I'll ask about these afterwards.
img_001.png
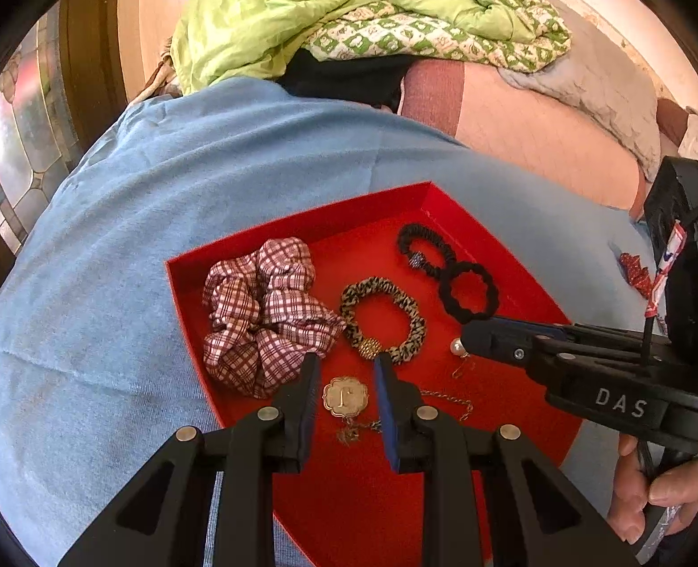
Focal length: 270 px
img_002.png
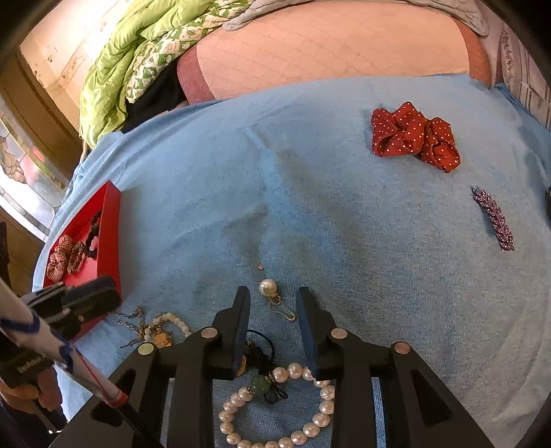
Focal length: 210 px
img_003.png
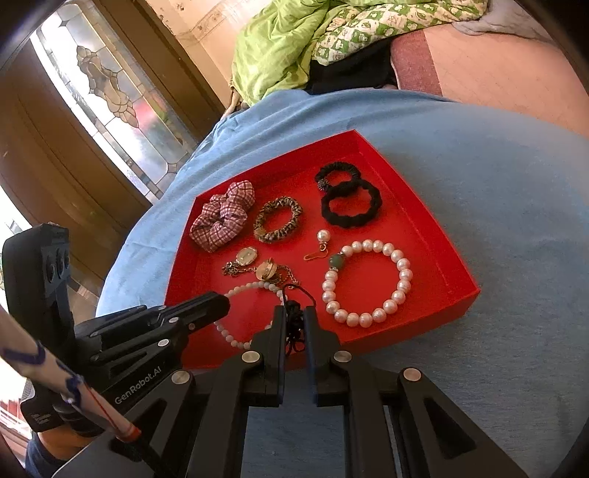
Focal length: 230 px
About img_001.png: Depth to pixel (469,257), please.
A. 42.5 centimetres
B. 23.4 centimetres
B. 23.4 centimetres
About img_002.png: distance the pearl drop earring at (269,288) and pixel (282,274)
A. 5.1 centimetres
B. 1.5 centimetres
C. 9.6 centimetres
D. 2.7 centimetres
B. 1.5 centimetres
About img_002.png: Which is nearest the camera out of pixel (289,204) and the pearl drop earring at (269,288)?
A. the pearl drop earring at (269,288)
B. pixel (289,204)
A. the pearl drop earring at (269,288)
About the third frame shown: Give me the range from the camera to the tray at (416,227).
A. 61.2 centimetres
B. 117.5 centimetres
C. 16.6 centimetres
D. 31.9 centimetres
C. 16.6 centimetres
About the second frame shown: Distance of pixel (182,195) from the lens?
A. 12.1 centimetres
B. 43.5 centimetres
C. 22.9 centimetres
C. 22.9 centimetres
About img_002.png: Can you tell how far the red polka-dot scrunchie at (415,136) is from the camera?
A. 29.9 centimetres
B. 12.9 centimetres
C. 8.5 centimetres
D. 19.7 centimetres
B. 12.9 centimetres
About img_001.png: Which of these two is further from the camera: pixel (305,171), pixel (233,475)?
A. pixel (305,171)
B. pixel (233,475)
A. pixel (305,171)
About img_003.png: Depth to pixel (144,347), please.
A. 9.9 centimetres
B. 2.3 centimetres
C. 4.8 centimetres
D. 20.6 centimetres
A. 9.9 centimetres
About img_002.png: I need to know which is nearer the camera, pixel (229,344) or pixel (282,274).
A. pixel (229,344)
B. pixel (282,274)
A. pixel (229,344)
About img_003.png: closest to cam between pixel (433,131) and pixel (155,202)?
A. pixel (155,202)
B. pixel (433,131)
B. pixel (433,131)
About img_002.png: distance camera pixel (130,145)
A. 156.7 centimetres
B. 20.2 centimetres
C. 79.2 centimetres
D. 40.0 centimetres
D. 40.0 centimetres
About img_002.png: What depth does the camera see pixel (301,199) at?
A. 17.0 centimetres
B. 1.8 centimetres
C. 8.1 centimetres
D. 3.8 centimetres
A. 17.0 centimetres
